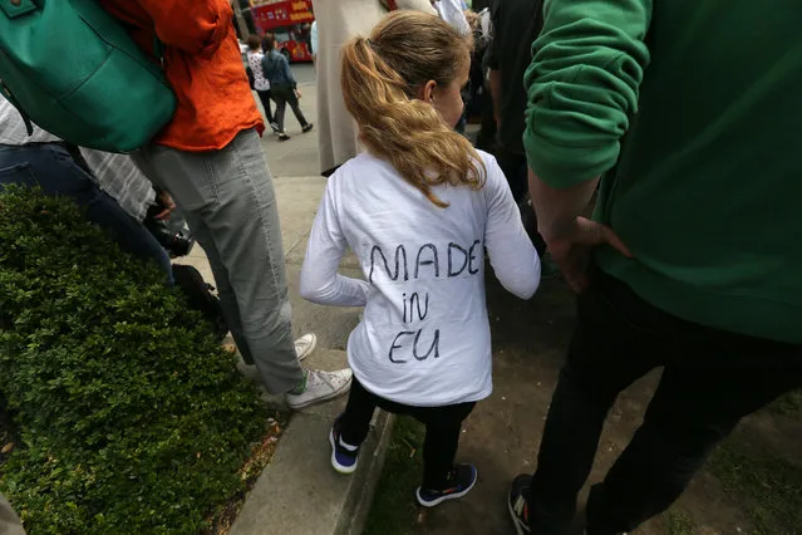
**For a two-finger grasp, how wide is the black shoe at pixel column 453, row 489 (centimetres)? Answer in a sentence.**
For the black shoe at pixel column 453, row 489, the width is 7.0 cm.

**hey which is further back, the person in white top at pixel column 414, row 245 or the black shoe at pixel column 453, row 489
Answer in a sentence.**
Of the person in white top at pixel column 414, row 245 and the black shoe at pixel column 453, row 489, the one with the larger depth is the black shoe.

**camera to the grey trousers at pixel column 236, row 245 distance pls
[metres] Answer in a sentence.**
In this image, the depth of the grey trousers at pixel column 236, row 245 is roughly 1.280 m.

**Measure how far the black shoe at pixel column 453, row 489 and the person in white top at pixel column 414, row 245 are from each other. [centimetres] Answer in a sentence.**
Measured point to point, the black shoe at pixel column 453, row 489 and the person in white top at pixel column 414, row 245 are 81.4 cm apart.

